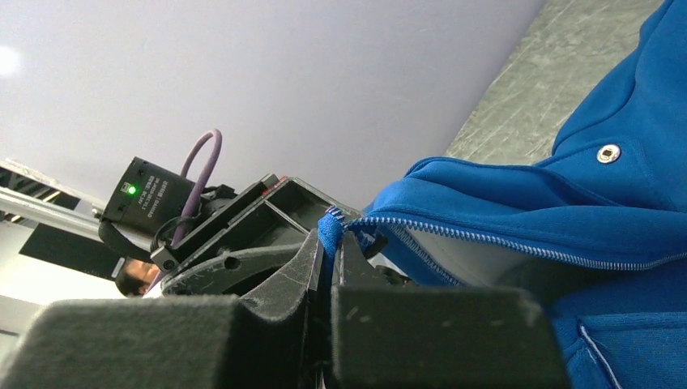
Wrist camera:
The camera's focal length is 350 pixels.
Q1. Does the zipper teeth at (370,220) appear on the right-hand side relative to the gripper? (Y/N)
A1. Y

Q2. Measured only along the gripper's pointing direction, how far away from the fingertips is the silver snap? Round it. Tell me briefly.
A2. Roughly 6 inches.

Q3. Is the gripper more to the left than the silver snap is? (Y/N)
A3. Y

